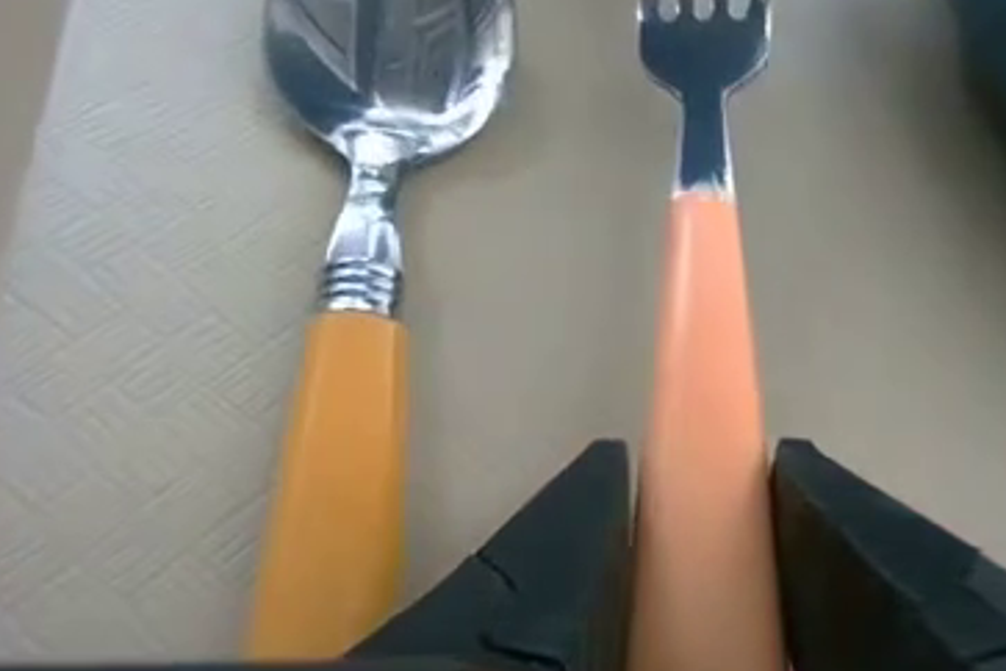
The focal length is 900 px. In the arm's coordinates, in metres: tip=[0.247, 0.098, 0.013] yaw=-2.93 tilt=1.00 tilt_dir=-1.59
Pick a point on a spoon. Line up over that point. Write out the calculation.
Spoon: at (375, 231)
Going straight down, the gripper lands at: (700, 478)
Error right in the image ≈ -0.043 m
Error up in the image ≈ 0.042 m
Image right, in the arm's axes = (cos(yaw), sin(yaw)) = (cos(-2.93), sin(-2.93)) = (-0.978, -0.210)
Image up, in the arm's axes = (-sin(yaw), cos(yaw)) = (0.210, -0.978)
Move = error right × image right + error up × image up = -0.043 × (-0.978, -0.210) + 0.042 × (0.210, -0.978) = (0.051, -0.032) m
Target = tip + move = (0.247, 0.098) + (0.051, -0.032) = (0.298, 0.066) m
Distance to move = √(0.051² + (-0.032)²) = 0.060 m
Lined up before moving (within 0.02 m)? 0.060 ≥ 0.02, so no
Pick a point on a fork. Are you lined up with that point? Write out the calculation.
Fork: at (699, 65)
Going straight down, the gripper lands at: (700, 478)
Error right in the image ≈ 0.002 m
Error up in the image ≈ 0.072 m
Image right, in the arm's axes = (cos(yaw), sin(yaw)) = (cos(-2.93), sin(-2.93)) = (-0.978, -0.210)
Image up, in the arm's axes = (-sin(yaw), cos(yaw)) = (0.210, -0.978)
Move = error right × image right + error up × image up = 0.002 × (-0.978, -0.210) + 0.072 × (0.210, -0.978) = (0.013, -0.071) m
Target = tip + move = (0.247, 0.098) + (0.013, -0.071) = (0.260, 0.027) m
Distance to move = √(0.013² + (-0.071)²) = 0.072 m
Lined up (within 0.02 m)? 0.072 ≥ 0.02, so no
